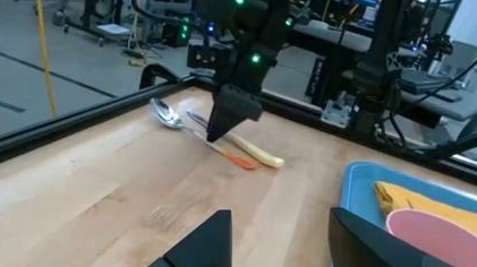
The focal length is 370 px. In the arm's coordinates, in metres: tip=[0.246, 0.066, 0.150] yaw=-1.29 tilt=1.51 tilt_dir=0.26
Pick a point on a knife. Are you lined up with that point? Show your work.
Knife: pixel (252, 148)
Going straight down, the gripper lands: below the image
Gap right in the image ≈ 0.041 m
Gap up in the image ≈ 0.416 m
Image right, in the arm's axes = (cos(yaw), sin(yaw)) = (cos(-1.29), sin(-1.29)) = (0.277, -0.961)
Image up, in the arm's axes = (-sin(yaw), cos(yaw)) = (0.961, 0.277)
Move = gap right * image right + gap up * image up = 0.041 * (0.277, -0.961) + 0.416 * (0.961, 0.277) = (0.411, 0.076) m
Target = tip + move = (0.246, 0.066) + (0.411, 0.076) = (0.657, 0.142) m
Length of the move = sqrt(0.411^2 + 0.076^2) = 0.418 m
Lined up (within 0.02 m)? 0.418 >= 0.02, so no
